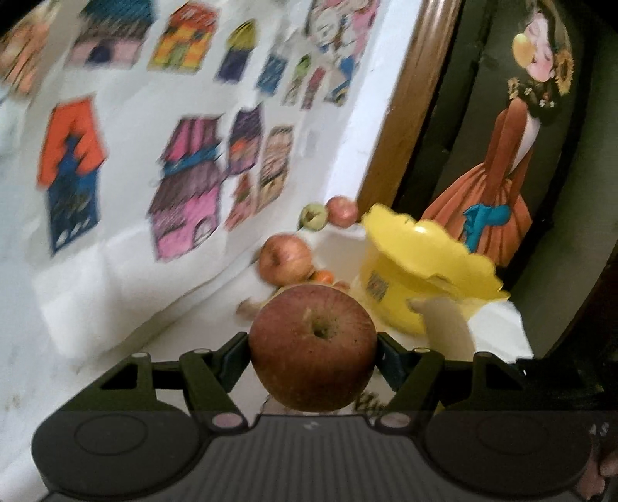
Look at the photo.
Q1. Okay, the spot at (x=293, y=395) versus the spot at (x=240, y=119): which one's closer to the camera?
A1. The spot at (x=293, y=395).

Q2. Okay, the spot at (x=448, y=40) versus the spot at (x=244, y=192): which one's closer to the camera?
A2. The spot at (x=244, y=192).

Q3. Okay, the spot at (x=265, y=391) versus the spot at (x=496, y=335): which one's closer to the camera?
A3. The spot at (x=265, y=391).

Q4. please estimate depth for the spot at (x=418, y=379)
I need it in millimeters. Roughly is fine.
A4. Approx. 77 mm.

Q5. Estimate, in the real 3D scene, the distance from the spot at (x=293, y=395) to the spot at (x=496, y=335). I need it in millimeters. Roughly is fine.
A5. Approx. 435 mm.

